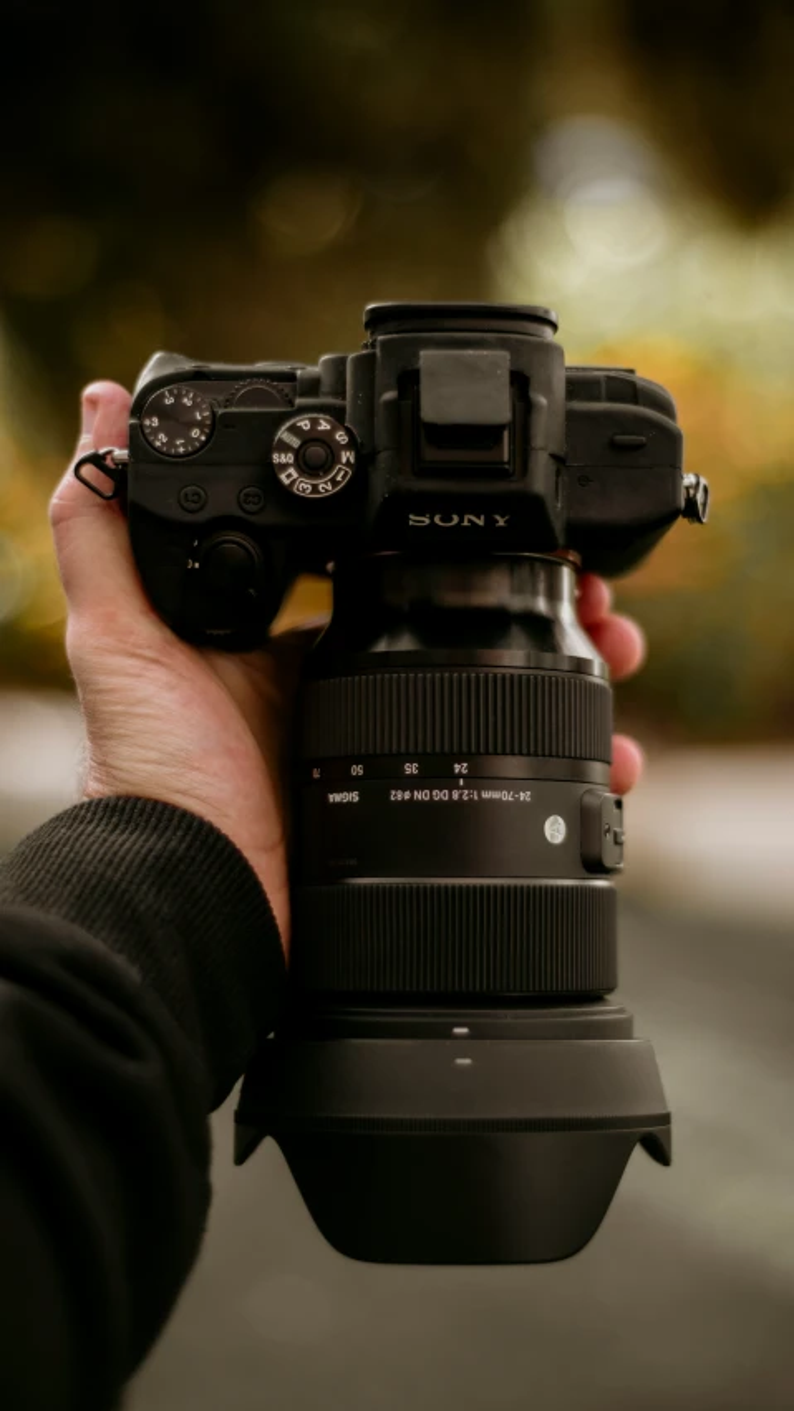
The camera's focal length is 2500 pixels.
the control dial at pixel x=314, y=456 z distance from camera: 62.4 cm.
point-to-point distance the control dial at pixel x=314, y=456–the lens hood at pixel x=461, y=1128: 17.0 cm.
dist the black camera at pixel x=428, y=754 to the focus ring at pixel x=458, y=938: 4.7 cm.
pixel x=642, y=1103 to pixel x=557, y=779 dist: 8.4 cm.
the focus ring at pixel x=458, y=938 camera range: 61.7 cm.
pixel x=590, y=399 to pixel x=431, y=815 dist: 11.6 cm.
